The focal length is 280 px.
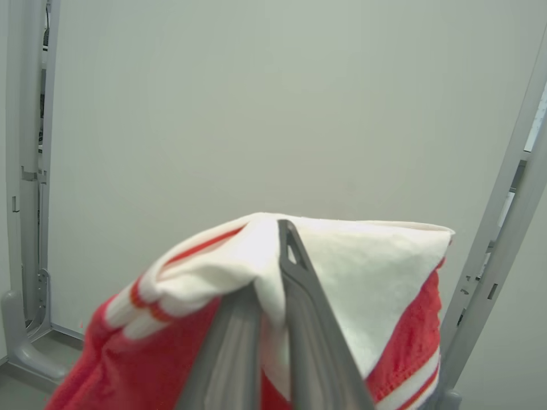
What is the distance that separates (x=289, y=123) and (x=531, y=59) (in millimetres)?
430

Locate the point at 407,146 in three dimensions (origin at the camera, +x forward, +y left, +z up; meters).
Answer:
(0.528, -0.250, 0.109)

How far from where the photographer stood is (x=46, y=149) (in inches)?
25.04

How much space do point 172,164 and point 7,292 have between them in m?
0.466

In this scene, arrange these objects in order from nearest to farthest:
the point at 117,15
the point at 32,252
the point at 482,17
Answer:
the point at 482,17
the point at 117,15
the point at 32,252

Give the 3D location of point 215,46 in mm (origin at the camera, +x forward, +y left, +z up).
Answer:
(530, 112, 306)

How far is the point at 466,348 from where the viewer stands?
1.923 feet

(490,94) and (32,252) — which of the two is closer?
(490,94)

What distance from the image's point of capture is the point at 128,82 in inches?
22.46

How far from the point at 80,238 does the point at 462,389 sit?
3.129 ft

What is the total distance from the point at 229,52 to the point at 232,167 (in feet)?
0.723

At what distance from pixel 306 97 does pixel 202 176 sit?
267 millimetres

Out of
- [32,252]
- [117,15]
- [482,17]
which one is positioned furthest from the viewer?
[32,252]

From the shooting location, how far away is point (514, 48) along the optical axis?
469 millimetres

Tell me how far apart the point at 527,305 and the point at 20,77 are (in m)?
1.112

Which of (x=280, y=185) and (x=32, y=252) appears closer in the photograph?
(x=280, y=185)

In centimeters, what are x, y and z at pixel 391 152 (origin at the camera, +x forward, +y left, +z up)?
(53.4, -22.3, 10.0)

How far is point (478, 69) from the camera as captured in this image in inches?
19.00

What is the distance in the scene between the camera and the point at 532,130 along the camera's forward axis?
0.494m

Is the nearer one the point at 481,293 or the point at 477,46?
the point at 477,46

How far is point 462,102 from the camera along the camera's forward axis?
0.498m

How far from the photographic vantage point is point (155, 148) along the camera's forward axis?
59.8 cm

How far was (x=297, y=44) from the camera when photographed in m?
0.508
